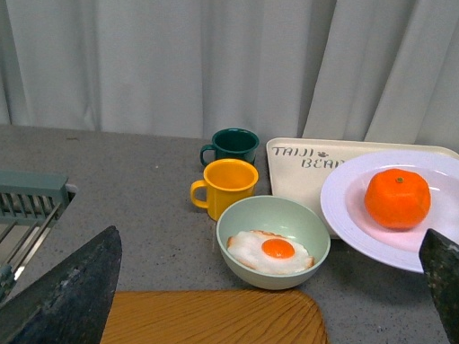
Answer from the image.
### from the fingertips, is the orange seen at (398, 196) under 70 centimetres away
yes

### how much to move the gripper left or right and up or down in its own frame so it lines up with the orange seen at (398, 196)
right 18.2 centimetres; down 16.5 centimetres

